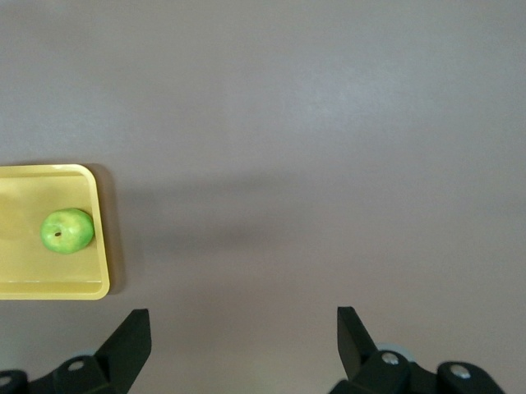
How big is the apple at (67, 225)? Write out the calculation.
Actual size ≈ 7.9 cm
Edges: (67, 208), (67, 254)
Apparent size = 254 - 208 = 46 px
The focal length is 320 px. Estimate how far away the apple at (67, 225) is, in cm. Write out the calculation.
Depth = focal length × actual size / apparent size = 320 × 7.9 / 46 = 55.0 cm
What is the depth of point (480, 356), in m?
0.603
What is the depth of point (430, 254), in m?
0.571
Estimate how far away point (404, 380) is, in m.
0.095
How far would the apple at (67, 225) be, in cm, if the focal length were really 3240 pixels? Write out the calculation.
Depth = focal length × actual size / apparent size = 3240 × 7.9 / 46 = 556.4 cm
